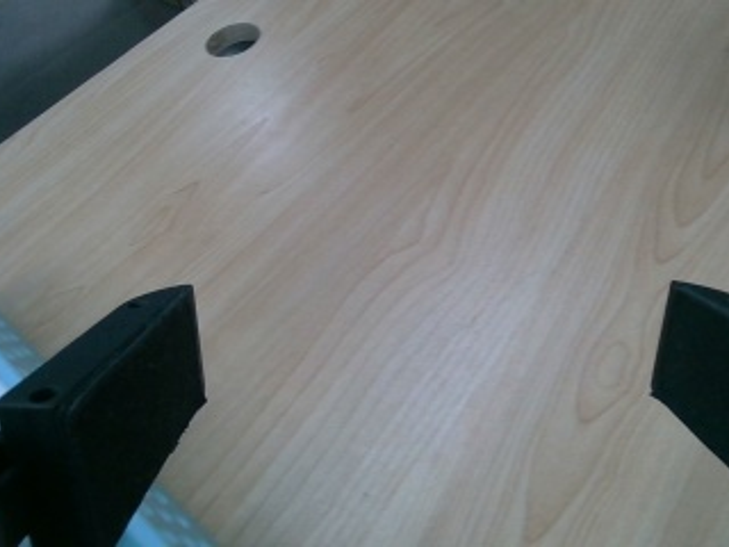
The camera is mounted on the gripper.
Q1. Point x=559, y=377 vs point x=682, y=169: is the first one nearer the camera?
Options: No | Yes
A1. Yes

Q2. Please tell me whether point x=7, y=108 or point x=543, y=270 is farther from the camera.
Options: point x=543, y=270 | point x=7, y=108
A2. point x=7, y=108

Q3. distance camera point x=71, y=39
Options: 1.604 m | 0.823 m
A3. 1.604 m

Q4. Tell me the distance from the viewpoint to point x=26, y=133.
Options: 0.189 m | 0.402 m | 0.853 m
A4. 0.402 m

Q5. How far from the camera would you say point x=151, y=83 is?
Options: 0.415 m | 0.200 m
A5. 0.415 m

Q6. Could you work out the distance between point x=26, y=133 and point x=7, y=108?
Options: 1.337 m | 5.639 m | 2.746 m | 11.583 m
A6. 1.337 m

